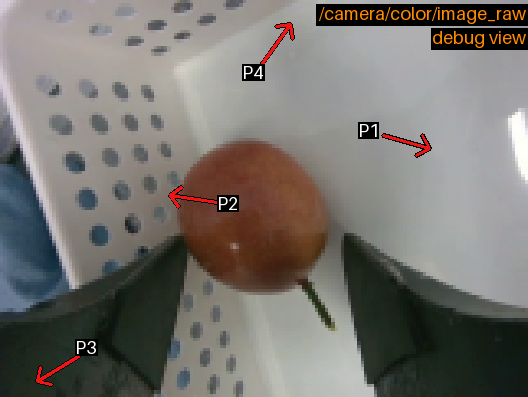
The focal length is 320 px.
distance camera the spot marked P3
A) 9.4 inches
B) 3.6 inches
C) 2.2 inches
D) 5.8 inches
C
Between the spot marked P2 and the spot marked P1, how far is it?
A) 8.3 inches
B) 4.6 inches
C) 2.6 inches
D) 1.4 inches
B
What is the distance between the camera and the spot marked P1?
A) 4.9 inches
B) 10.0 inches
A
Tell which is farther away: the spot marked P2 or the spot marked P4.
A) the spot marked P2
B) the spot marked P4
A
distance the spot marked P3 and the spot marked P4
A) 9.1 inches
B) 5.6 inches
B
